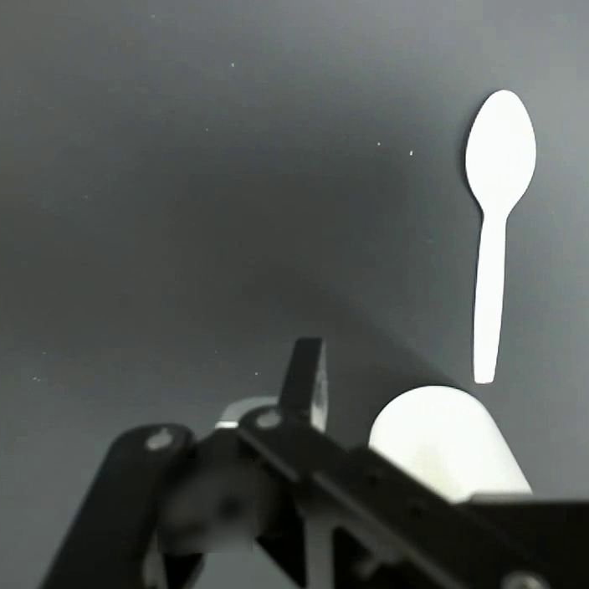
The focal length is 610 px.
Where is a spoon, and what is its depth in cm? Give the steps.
Pixel: (499, 166)
Edge pixels: (500, 90), (500, 340)
Span in pixels = 340 - 90 = 250 px
True span ~ 12.2 cm
Depth = focal length * true span / span in pixels = 610 * 12.2 / 250 = 29.8 cm
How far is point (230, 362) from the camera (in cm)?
31.2
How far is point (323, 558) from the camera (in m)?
0.098
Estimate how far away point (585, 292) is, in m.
0.308
